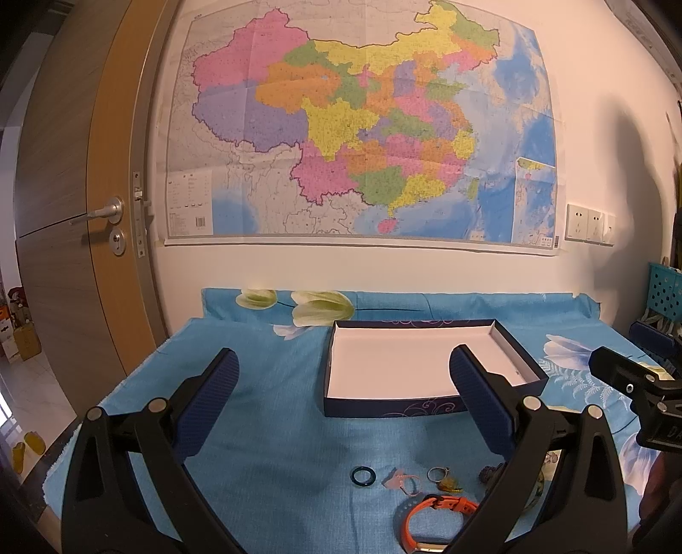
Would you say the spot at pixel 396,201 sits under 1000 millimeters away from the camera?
Yes.
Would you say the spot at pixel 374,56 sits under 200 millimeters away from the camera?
No.
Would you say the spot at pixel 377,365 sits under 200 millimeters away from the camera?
No.
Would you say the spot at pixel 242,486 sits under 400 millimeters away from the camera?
Yes.
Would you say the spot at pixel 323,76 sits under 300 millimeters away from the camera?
No.
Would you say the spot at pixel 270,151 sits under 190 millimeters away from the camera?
No.
